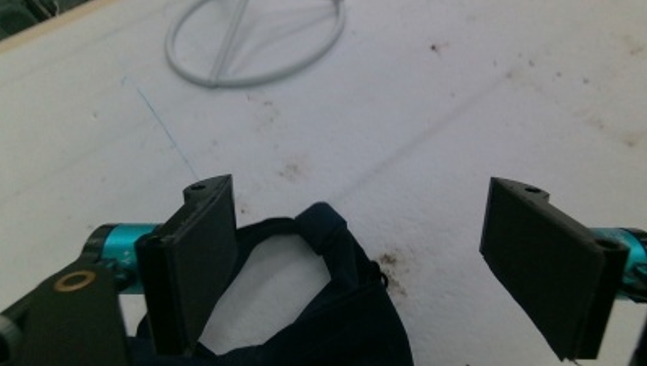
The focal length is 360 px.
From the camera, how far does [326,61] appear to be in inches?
9.42

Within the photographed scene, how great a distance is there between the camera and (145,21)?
0.294 metres

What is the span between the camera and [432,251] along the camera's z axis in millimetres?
161

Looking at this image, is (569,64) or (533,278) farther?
(569,64)

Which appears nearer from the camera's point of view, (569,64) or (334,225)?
(334,225)

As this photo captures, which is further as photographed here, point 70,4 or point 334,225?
point 70,4

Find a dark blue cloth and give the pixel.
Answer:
[338,309]

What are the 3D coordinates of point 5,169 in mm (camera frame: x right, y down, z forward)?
(-200, -8, 221)

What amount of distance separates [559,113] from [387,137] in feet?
0.315

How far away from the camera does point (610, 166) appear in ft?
0.565

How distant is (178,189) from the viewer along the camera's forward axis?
0.645ft

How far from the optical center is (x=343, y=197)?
0.182 meters

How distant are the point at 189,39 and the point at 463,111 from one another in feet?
0.687

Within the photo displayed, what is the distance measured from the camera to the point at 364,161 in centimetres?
19.2

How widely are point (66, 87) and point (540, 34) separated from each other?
0.334m

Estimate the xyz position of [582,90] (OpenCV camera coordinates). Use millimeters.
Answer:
(148, -53, 199)

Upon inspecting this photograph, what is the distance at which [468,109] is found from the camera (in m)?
0.202

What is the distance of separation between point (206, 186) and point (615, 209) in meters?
0.178
